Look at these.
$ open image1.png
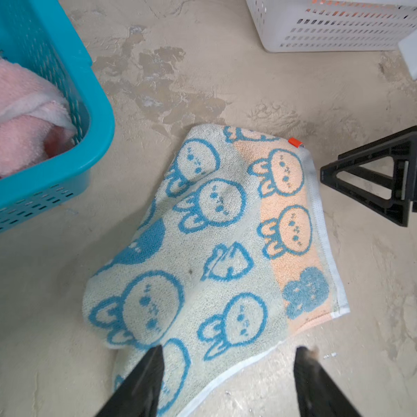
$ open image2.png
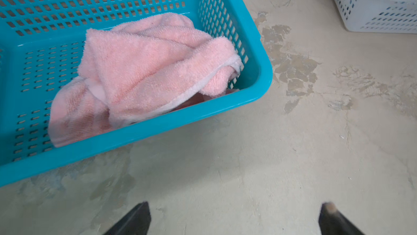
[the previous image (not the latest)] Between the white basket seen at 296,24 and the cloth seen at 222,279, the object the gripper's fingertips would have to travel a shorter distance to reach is the cloth.
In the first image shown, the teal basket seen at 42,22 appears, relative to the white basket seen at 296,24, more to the left.
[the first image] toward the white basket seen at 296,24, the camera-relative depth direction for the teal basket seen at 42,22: farther
